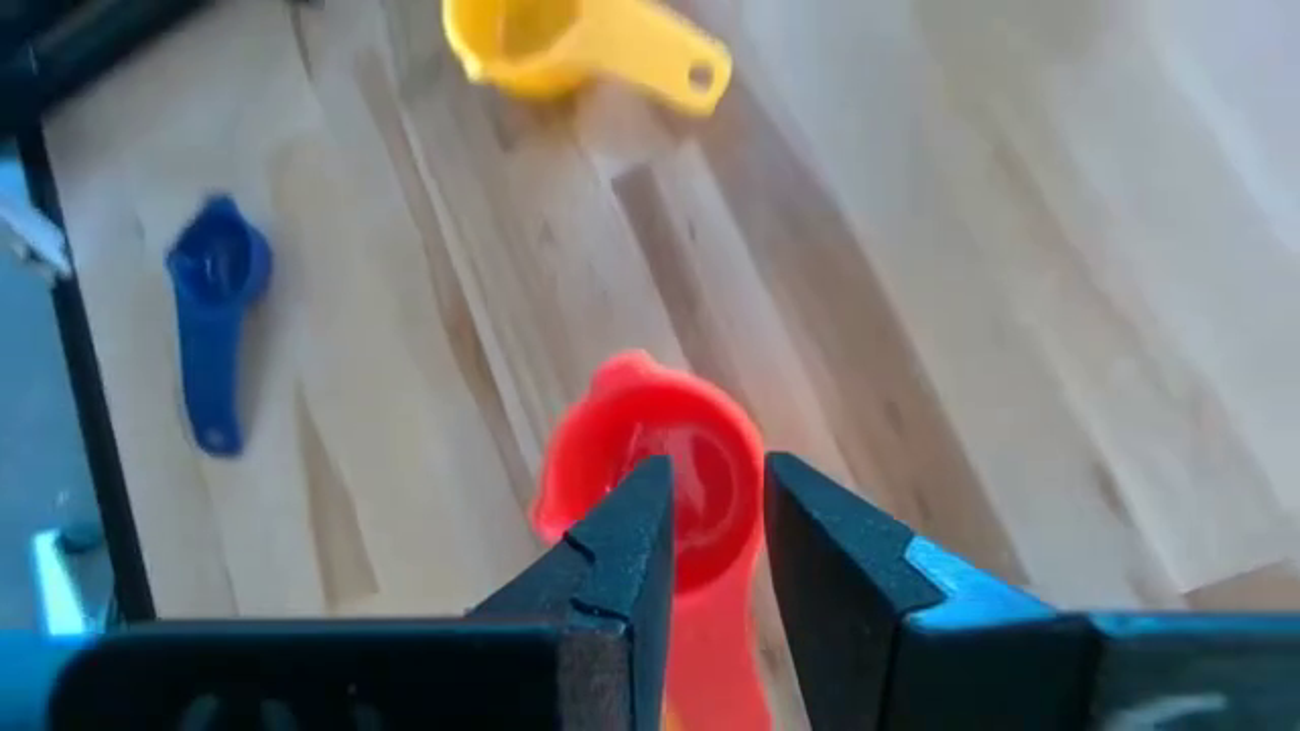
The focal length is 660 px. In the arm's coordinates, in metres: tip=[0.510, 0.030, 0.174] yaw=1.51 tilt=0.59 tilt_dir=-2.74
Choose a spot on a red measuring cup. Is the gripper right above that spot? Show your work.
Red measuring cup: at (653, 409)
Where the gripper would land: (810, 478)
Offset right in the picture ~ -0.057 m
Offset up in the picture ~ 0.027 m
Picture right, in the arm's axes = (cos(yaw), sin(yaw)) = (cos(1.51), sin(1.51)) = (0.061, 0.998)
Picture up, in the arm's axes = (-sin(yaw), cos(yaw)) = (-0.998, 0.061)
Move = offset right * picture right + offset up * picture up = -0.057 * (0.061, 0.998) + 0.027 * (-0.998, 0.061) = (-0.030, -0.055) m
New position = tip + move = (0.510, 0.030) + (-0.030, -0.055) = (0.480, -0.025) m
Distance to move = sqrt((-0.030)**2 + (-0.055)**2) = 0.063 m
Lined up (within 0.02 m)? 0.063 >= 0.02, so no
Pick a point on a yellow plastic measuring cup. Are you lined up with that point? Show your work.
Yellow plastic measuring cup: at (531, 43)
Where the gripper would land: (810, 478)
Offset right in the picture ~ -0.119 m
Offset up in the picture ~ 0.201 m
Picture right, in the arm's axes = (cos(yaw), sin(yaw)) = (cos(1.51), sin(1.51)) = (0.061, 0.998)
Picture up, in the arm's axes = (-sin(yaw), cos(yaw)) = (-0.998, 0.061)
Move = offset right * picture right + offset up * picture up = -0.119 * (0.061, 0.998) + 0.201 * (-0.998, 0.061) = (-0.208, -0.107) m
New position = tip + move = (0.510, 0.030) + (-0.208, -0.107) = (0.302, -0.077) m
Distance to move = sqrt((-0.208)**2 + (-0.107)**2) = 0.234 m
Lined up (within 0.02 m)? 0.234 >= 0.02, so no
